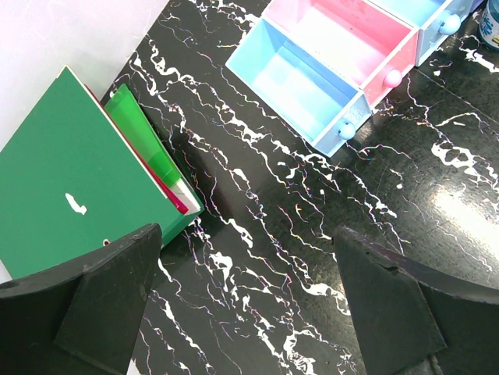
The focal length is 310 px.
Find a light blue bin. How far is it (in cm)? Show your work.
Pixel: (323, 107)
Endpoints: (243, 40), (354, 133)
Size in pixels = √((354 - 243)² + (133 - 40)²) = 145 px
Actual size ≈ 18.1 cm
Depth = focal length × actual size / size in pixels = 310 × 18.1 / 145 = 38.7 cm
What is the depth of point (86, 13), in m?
0.474
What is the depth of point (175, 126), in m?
0.507
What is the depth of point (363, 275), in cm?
11.1
